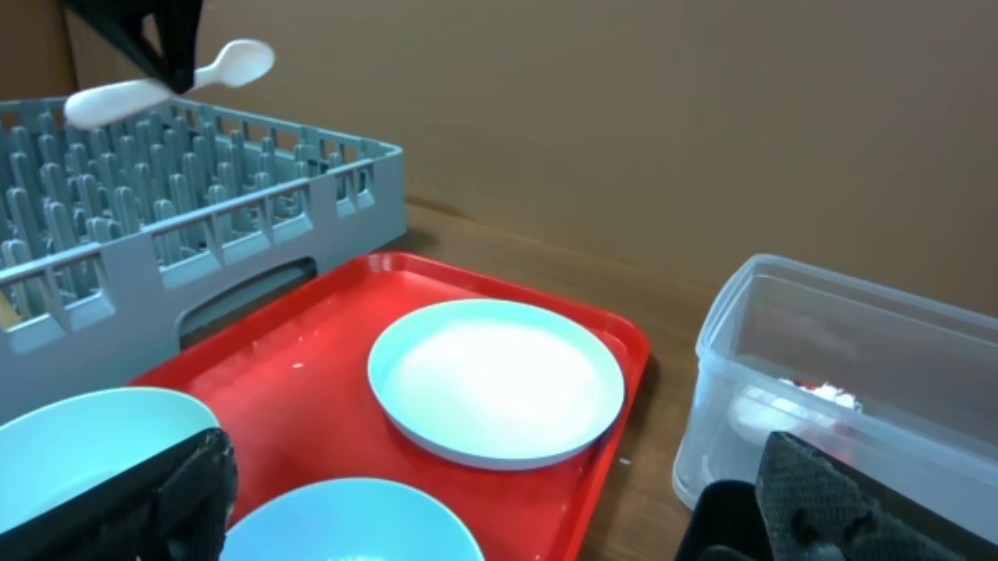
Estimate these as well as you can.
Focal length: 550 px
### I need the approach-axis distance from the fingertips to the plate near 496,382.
26.1cm forward.

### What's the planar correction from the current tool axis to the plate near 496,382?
0.2cm left and 18.3cm down.

